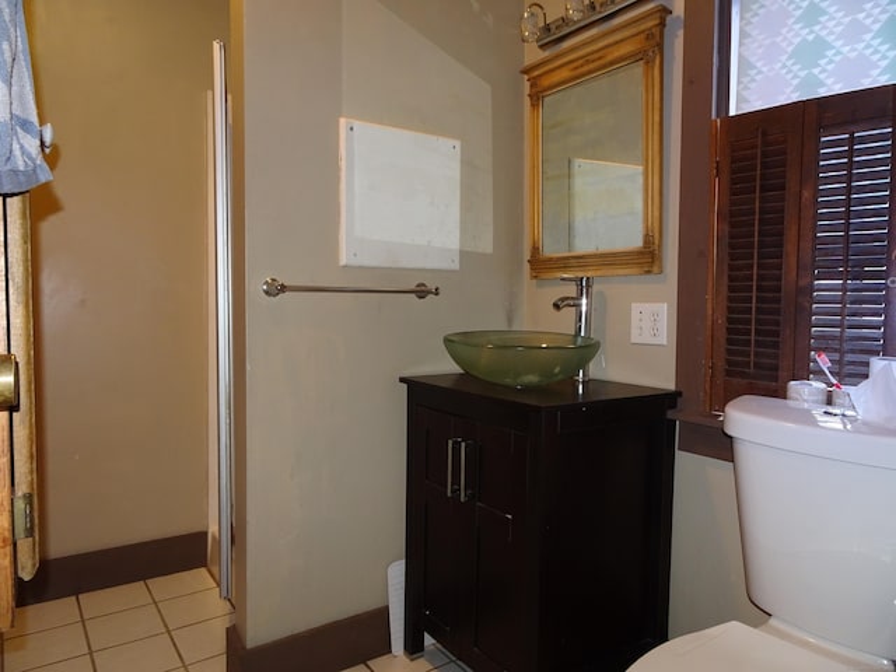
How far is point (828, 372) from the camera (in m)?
1.227
